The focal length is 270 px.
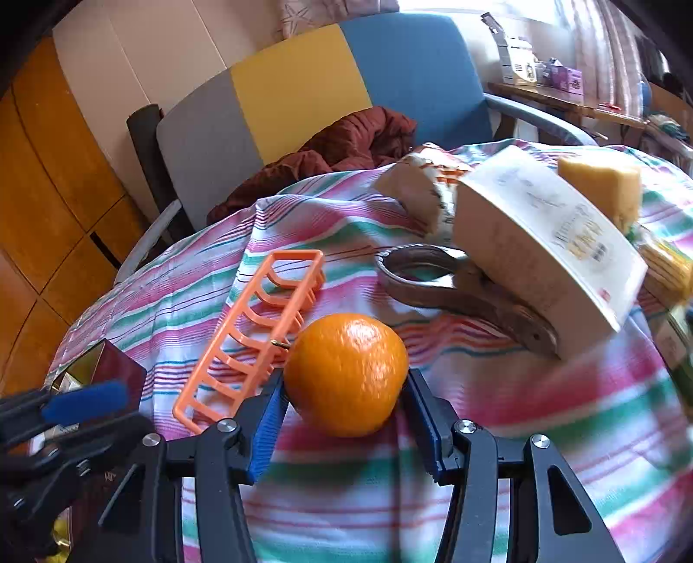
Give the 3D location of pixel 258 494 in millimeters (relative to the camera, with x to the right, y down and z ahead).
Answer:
(-43, 95, 103)

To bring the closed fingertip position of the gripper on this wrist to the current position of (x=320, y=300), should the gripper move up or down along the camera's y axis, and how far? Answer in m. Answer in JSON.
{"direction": "up", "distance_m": 0.038}

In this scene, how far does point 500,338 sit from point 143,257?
2.795 ft

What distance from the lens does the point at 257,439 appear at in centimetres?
7.3

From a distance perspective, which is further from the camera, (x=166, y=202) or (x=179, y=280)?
(x=166, y=202)

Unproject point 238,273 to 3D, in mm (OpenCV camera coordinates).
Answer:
(-92, -26, 218)

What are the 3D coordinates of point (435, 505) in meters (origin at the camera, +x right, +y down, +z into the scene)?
(0.035, 0.078, 0.076)

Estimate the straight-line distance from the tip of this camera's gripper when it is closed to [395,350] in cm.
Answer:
3.7

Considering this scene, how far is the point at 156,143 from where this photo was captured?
27.66 inches

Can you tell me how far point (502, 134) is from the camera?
83.1 centimetres

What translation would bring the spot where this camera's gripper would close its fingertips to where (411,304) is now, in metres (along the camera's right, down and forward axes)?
(0.037, -0.036, 0.020)

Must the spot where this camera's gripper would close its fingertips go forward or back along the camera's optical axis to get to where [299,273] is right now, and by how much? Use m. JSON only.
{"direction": "forward", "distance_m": 0.074}

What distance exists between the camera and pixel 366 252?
191 mm

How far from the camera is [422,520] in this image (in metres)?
0.07

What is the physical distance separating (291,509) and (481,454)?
3.53 inches

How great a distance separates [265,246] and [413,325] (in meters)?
0.17

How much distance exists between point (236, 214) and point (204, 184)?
2.117 ft

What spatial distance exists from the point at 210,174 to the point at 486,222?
91.8 cm

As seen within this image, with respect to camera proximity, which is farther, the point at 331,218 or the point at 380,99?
the point at 380,99

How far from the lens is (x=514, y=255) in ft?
0.32

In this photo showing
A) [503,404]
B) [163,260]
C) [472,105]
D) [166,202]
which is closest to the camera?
[503,404]

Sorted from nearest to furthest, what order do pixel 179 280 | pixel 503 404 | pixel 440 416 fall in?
pixel 440 416 → pixel 503 404 → pixel 179 280

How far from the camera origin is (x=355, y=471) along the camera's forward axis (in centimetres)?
10.2

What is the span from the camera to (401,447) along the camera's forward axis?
10.3 centimetres

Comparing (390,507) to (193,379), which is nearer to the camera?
(390,507)

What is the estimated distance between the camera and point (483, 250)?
0.12m

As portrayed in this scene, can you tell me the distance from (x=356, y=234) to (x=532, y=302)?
0.14m
